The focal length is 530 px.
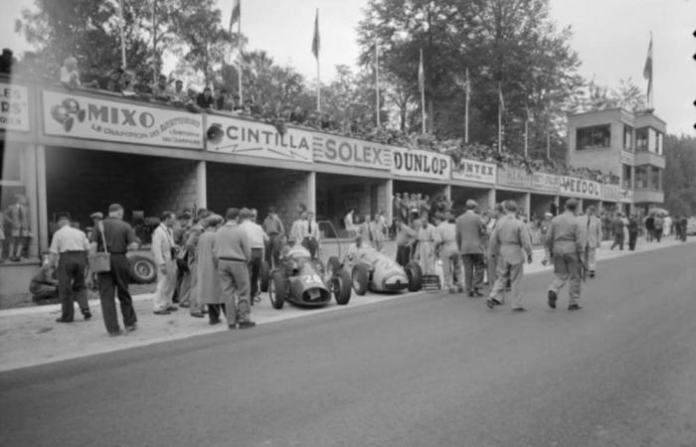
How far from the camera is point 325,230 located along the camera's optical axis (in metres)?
23.1

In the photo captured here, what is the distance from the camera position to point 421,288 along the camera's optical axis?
40.3 feet

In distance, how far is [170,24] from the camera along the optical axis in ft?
119

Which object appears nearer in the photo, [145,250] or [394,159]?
[145,250]

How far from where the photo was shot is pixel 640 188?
174 ft

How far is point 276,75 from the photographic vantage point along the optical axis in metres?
50.3

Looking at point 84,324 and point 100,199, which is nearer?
point 84,324

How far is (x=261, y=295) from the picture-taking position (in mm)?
12172

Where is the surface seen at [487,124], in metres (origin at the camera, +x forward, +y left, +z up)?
(44.56, -11.78, 8.34)

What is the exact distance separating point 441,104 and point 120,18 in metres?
30.9

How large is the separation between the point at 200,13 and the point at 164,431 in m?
37.1

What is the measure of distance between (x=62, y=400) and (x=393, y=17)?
40.8m

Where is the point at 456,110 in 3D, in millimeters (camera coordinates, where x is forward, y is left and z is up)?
(43438, -8947, 9274)

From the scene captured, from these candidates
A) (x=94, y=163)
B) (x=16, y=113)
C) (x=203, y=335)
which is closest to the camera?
(x=203, y=335)

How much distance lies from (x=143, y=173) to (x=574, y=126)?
4568 centimetres

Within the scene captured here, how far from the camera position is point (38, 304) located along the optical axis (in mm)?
10695

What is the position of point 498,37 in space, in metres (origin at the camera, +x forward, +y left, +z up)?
(42.59, -12.14, 15.02)

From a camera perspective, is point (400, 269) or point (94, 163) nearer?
point (400, 269)

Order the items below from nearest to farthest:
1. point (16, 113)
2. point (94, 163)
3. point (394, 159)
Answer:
1. point (16, 113)
2. point (94, 163)
3. point (394, 159)

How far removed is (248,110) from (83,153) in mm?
5177

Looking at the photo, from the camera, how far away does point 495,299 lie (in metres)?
9.12

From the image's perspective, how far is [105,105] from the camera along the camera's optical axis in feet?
43.7

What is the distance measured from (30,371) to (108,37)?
3144 cm
